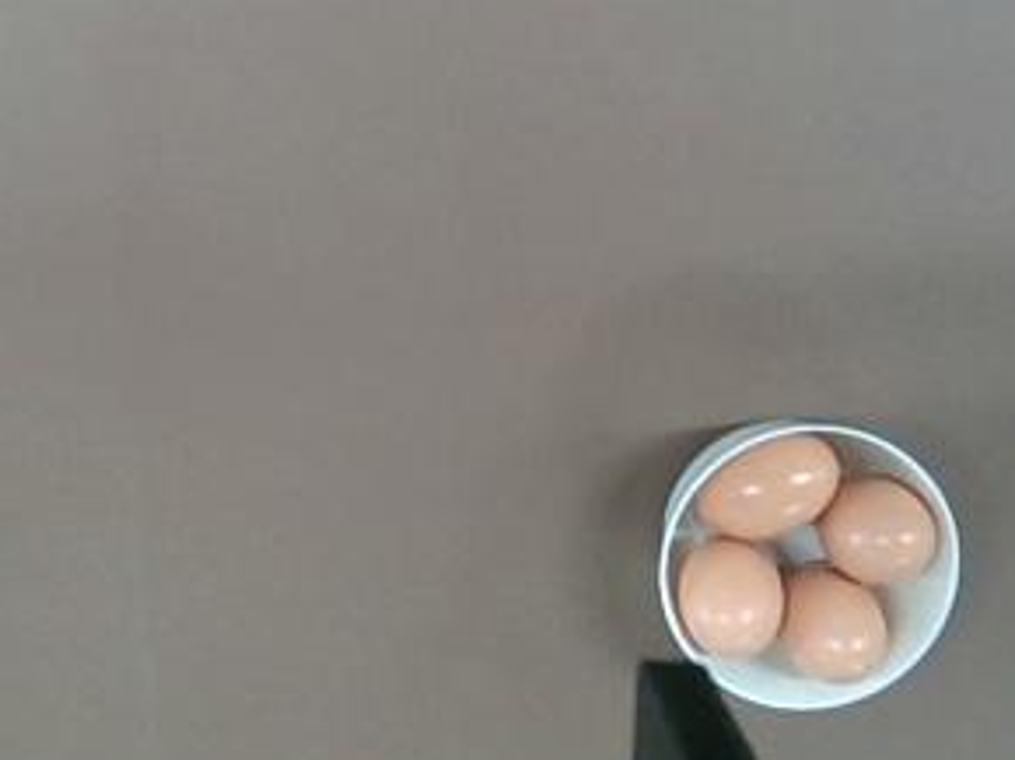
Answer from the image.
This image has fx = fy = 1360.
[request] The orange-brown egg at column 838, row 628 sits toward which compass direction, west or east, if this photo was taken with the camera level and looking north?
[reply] east
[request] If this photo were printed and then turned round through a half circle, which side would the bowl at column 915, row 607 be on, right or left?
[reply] left
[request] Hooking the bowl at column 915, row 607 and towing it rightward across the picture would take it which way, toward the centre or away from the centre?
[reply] away from the centre
